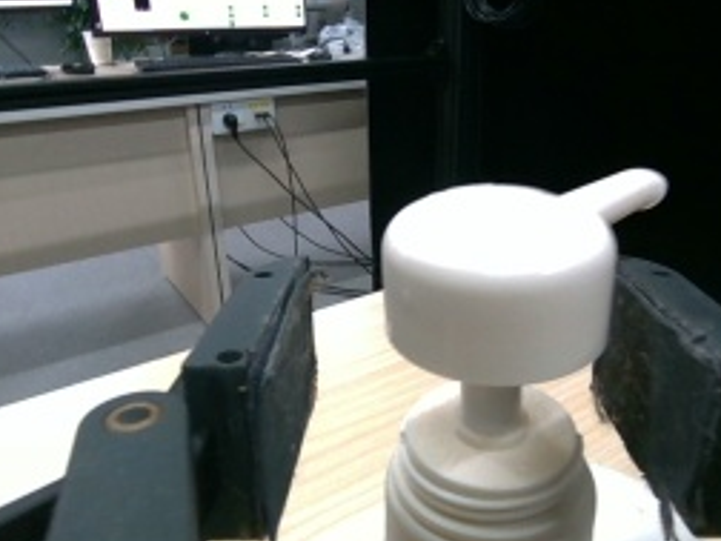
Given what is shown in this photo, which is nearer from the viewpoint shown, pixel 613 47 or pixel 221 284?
pixel 613 47

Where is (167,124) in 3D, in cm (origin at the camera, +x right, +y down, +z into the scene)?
(-47.8, -36.4, 157.9)

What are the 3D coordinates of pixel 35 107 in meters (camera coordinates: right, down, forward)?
(-0.511, -0.258, 1.013)

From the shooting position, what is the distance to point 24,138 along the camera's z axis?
1.449 m

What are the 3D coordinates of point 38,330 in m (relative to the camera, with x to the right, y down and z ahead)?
(-0.994, 0.186, 2.005)

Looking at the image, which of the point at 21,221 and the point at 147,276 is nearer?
the point at 21,221

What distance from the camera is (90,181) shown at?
1.546 m

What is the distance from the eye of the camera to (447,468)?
0.312 ft

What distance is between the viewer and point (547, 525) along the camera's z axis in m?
0.092

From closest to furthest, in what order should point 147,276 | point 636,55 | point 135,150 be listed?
point 636,55, point 135,150, point 147,276

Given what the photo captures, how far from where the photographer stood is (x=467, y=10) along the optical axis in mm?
1268

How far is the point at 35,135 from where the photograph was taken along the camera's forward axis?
1.458m

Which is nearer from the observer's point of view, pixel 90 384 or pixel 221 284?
pixel 90 384

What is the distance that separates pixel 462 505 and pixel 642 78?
3.908 ft

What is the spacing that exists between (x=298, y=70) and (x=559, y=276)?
1.220 m

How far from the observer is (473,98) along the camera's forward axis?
1384mm

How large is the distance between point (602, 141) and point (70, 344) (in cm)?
159.1

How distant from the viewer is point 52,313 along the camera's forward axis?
2.110 m

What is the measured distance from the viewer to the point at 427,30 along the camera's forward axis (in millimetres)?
1352

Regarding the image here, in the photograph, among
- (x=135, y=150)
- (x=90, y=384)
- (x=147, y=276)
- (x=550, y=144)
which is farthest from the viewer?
(x=147, y=276)

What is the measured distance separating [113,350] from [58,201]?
1.716 feet

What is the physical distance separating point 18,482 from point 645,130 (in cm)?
110.7

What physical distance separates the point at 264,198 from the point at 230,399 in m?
1.706
